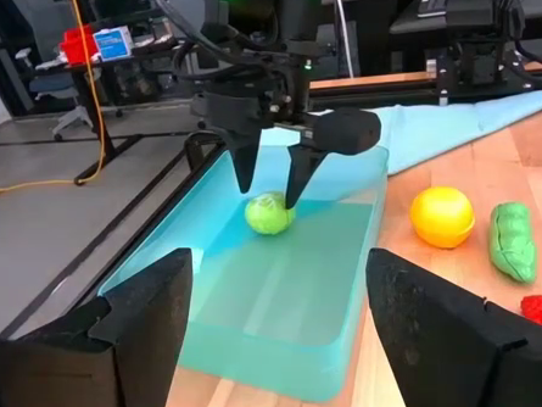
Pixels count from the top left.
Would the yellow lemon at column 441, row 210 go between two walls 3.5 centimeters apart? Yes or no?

no

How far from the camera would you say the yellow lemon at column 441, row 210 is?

around 34.0 centimeters

